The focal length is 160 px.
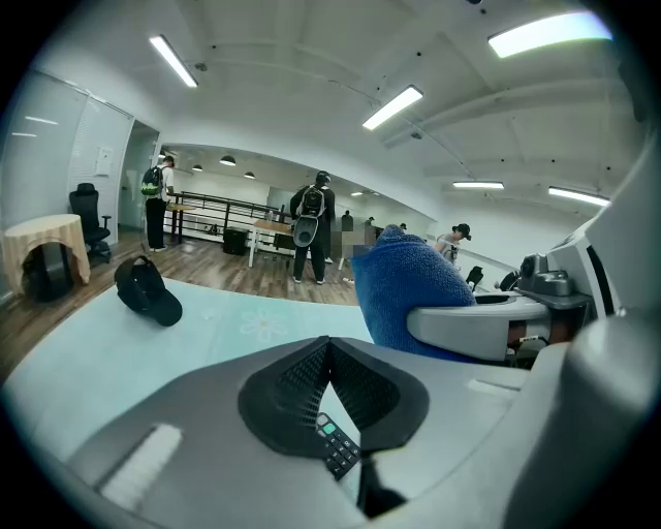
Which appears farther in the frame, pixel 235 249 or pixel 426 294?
pixel 235 249

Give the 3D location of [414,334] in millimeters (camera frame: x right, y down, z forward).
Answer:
(67, 57, 108)

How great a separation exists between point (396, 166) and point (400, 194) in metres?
0.765

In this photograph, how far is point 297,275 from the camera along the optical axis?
2394 mm

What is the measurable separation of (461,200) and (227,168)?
7.608m

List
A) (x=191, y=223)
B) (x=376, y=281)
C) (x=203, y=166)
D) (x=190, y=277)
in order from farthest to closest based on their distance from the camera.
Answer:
(x=203, y=166), (x=191, y=223), (x=190, y=277), (x=376, y=281)

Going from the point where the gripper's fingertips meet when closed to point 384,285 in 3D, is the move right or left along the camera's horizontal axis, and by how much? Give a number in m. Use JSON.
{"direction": "right", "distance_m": 0.038}

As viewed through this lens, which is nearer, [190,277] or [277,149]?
[190,277]

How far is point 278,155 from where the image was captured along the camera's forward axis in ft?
9.189

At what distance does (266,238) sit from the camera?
3704 mm

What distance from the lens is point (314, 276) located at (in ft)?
9.206

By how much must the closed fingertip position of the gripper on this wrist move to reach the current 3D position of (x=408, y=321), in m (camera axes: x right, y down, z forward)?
(0.055, -0.005, 0.004)

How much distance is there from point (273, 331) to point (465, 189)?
5.939m

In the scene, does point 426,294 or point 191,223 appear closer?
point 426,294

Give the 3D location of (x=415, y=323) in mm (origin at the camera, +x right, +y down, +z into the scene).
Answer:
(66, 48, 108)

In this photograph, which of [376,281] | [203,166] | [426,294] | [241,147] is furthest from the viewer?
[203,166]

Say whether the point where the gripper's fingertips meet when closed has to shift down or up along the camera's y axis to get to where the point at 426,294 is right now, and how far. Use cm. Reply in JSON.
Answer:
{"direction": "up", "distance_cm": 2.8}

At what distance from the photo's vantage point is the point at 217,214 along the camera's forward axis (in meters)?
3.385

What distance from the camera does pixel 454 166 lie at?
2.988 meters

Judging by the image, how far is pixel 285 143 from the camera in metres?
2.750

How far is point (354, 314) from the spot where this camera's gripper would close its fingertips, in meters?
0.580

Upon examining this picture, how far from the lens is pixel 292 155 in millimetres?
2885

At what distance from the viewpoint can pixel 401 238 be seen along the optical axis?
125 mm

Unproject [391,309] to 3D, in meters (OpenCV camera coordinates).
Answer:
(0.052, 0.040, 0.123)

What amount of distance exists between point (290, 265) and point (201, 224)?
2.527 m

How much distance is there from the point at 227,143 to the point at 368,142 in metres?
3.176

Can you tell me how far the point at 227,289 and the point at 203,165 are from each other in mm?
4993
